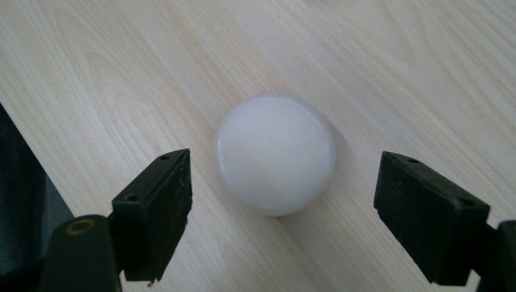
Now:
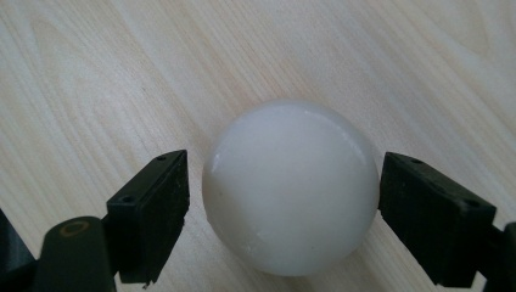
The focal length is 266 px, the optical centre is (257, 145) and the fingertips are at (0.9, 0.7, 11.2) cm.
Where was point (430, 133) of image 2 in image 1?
[379, 120]
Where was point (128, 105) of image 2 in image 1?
[155, 108]
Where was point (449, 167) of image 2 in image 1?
[400, 149]
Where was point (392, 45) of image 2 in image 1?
[346, 59]
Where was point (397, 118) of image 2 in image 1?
[354, 110]
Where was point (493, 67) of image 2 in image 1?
[419, 71]
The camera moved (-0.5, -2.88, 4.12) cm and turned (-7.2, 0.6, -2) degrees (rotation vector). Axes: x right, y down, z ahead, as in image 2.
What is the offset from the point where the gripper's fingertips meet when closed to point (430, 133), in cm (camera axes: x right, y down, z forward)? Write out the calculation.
Match in image 1: (379, 120)
Lens distortion: small
Without the rotation = (379, 120) rotated by (7.2, -0.6, 2) degrees = (379, 90)
Disparity in x = 379 - 430 = -51 px
Pixels from centre = 379 - 257 = 122 px
Depth = (focal length * move right - pixels from centre * move ahead) / disparity = (266 * (-0.5) - 122 * 4.12) / (-51) = (-133 - 502.64) / (-51) = -635.64 / (-51) = 12.5 cm
Right of the camera = (x - centre x) * depth / focal length = (430 - 257) * 12.5 / 266 = 8.1 cm
Down from the camera = (y - centre y) * depth / focal length = (133 - 145) * 12.5 / 266 = -0.6 cm
Offset = (right, down, depth) - fingertips = (8.1, -0.6, 12.5) - (0.9, 0.7, 11.2) = (7.2, -1.3, 1.3) cm
Between the fingers? no
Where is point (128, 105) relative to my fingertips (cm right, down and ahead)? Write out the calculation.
Match in image 1: (155, 108)
Lens distortion: small
Without the rotation = (155, 108) rotated by (7.2, -0.6, 2) degrees = (151, 69)
Disparity in y = 69 - 105 = -36 px
Pixels from centre = 69 - 145 = -76 px
Depth = (focal length * move down - pixels from centre * move ahead) / disparity = (266 * (-2.88) - (-76) * 4.12) / (-36) = (-766.08 - (-313.12)) / (-36) = -452.96 / (-36) = 12.6 cm
Right of the camera = (x - centre x) * depth / focal length = (128 - 257) * 12.6 / 266 = -6.1 cm
Down from the camera = (y - centre y) * depth / focal length = (105 - 145) * 12.6 / 266 = -1.9 cm
Offset = (right, down, depth) - fingertips = (-6.1, -1.9, 12.6) - (0.9, 0.7, 11.2) = (-7.0, -2.6, 1.4) cm
Between the fingers? no
